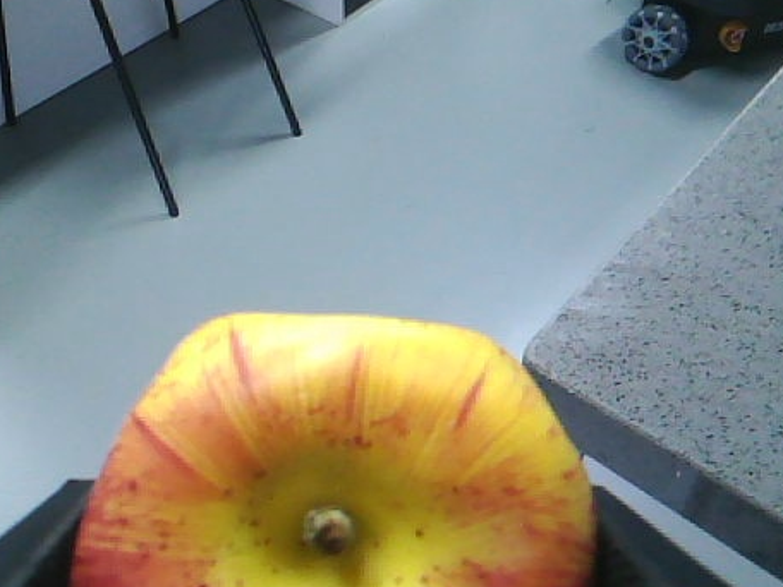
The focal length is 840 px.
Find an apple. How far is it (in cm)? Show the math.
Position in the image: (332, 568)
Opposite edges: (78, 542), (594, 542)
Apparent size = 594 - 78 = 516 px
Actual size ≈ 6.0 cm
Distance from the camera = focal length · actual size / apparent size = 840 · 6.0 / 516 = 9.8 cm
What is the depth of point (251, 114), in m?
1.908
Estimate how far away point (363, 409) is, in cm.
10.2
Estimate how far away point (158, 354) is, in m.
1.474
